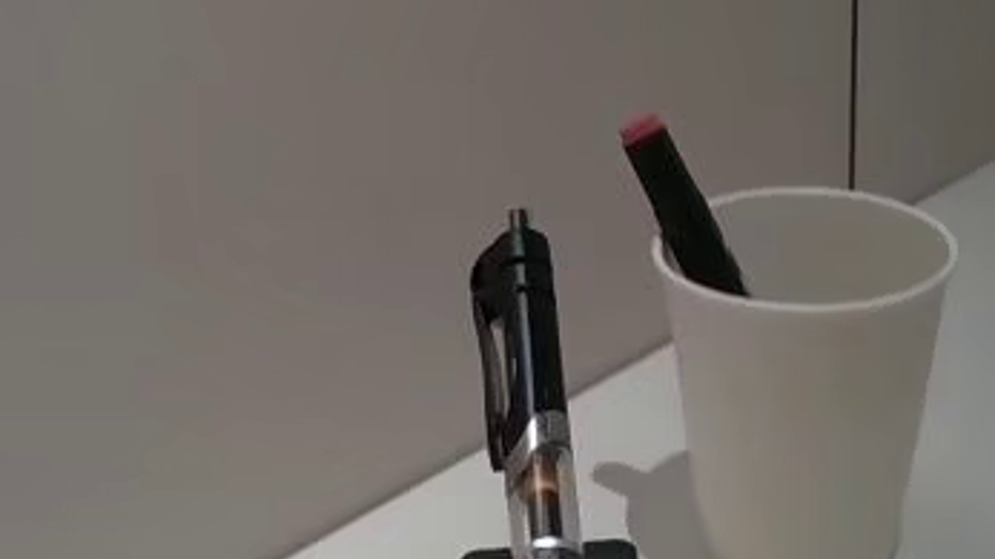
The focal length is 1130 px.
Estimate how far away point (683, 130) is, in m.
0.501
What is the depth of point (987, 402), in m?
0.454
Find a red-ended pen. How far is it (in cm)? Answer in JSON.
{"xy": [689, 227], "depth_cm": 34.7}
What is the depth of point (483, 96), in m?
0.420
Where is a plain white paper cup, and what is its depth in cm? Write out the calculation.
Pixel: (804, 376)
Endpoints: (682, 368), (920, 417)
Apparent size = √((920 − 682)² + (417 − 368)²) = 243 px
Physical size ≈ 7.1 cm
Distance from the camera = focal length × physical size ÷ apparent size = 1130 × 7.1 ÷ 243 = 33.0 cm
